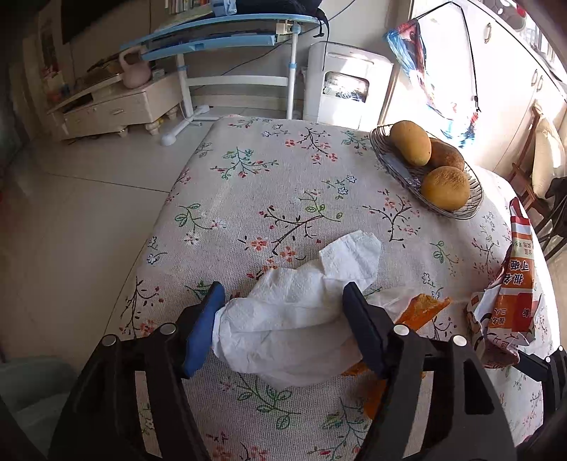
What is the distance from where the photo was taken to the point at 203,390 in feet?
0.28

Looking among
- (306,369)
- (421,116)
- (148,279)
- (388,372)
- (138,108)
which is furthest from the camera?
(138,108)

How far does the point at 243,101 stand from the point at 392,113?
2.668 feet

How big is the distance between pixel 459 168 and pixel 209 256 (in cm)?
25.3

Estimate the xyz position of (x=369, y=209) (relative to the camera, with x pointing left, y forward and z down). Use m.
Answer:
(-0.068, 0.162, -0.017)

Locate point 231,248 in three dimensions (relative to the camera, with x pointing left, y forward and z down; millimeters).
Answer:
(32, 136, 11)

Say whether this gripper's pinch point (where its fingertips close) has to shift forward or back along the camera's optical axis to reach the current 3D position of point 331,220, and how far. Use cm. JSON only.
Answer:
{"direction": "forward", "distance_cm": 2.3}

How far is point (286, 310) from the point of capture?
10.8 cm

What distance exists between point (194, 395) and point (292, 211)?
0.441ft

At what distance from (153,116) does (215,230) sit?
1157mm

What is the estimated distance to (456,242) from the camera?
0.488 ft

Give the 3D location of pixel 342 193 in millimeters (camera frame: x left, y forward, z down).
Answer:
(-48, 169, -30)

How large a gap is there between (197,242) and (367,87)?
0.97 metres

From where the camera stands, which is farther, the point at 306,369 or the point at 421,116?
the point at 421,116

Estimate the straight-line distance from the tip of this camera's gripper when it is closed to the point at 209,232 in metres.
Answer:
0.06

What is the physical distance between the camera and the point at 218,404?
83 millimetres

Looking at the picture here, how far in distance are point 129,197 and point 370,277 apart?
36.43 inches

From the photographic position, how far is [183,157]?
87.5 cm

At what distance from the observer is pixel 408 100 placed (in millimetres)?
703

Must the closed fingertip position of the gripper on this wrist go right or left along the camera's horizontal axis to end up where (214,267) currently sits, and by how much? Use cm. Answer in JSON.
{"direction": "left", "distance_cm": 4.1}

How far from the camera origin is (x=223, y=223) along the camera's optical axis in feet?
0.48

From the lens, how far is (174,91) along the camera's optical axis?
0.93m

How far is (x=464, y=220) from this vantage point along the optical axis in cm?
16.3

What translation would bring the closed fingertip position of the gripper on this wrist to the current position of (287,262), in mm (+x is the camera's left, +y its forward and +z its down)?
(-3, 3, -15)

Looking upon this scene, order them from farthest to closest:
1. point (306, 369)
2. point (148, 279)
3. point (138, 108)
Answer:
point (138, 108), point (148, 279), point (306, 369)

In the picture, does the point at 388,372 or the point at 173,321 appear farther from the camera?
the point at 173,321

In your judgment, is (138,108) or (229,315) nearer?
(229,315)
